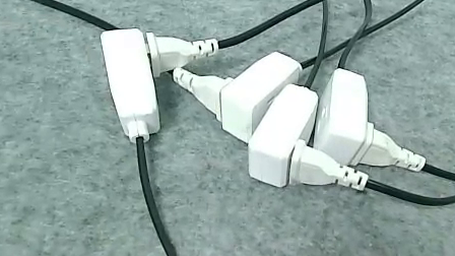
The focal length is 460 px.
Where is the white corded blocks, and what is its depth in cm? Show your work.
Location: (282, 128)
Opposite edges: (260, 180), (303, 89)
Size in the image = √((303 − 260)² + (180 − 89)²) = 101 px
Real size ≈ 4.5 cm
Depth = focal length × real size / size in the image = 460 × 4.5 / 101 = 20.5 cm
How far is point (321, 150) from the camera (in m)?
0.201
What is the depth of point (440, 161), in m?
0.228
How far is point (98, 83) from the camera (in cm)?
21.8
